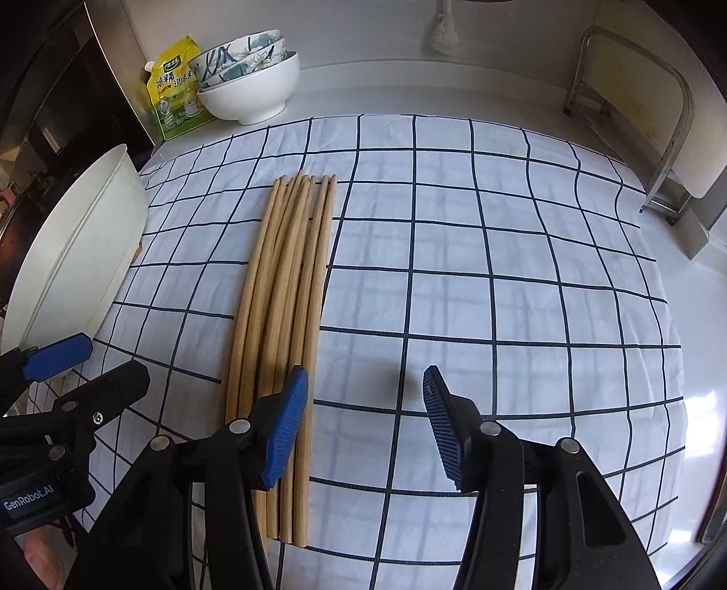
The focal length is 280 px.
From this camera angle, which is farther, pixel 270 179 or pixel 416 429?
pixel 270 179

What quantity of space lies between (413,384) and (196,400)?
121 mm

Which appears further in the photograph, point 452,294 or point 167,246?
point 167,246

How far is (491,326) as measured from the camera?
0.446ft

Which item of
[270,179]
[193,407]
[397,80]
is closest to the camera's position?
[193,407]

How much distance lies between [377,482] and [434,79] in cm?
43.6

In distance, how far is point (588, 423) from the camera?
10.3 centimetres

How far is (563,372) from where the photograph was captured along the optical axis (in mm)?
119

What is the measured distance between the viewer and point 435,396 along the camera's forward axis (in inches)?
3.93

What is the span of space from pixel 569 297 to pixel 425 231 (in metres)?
0.10

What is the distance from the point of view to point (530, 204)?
170 millimetres

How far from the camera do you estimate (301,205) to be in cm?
17.8

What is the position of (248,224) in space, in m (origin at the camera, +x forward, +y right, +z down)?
(0.187, -0.086, -0.063)

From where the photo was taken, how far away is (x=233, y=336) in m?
0.15

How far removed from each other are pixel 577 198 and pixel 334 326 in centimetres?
21.8

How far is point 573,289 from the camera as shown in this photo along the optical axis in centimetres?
13.7

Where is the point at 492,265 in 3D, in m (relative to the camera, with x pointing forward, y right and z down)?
(0.151, 0.075, -0.026)
